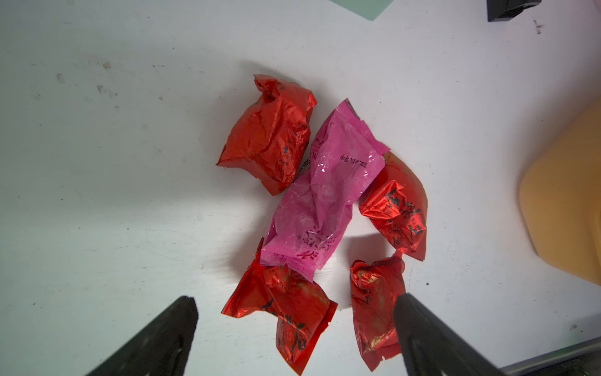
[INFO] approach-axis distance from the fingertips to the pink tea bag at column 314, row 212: 64 millimeters
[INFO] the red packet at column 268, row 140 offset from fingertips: left 20 millimeters, up 50 millimeters, forward 75 millimeters
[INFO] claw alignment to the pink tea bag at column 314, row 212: right 11 millimeters, up 4 millimeters
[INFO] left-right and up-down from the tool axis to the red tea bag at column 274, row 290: left 17 millimeters, down 41 millimeters
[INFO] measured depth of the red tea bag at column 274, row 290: 148 millimeters
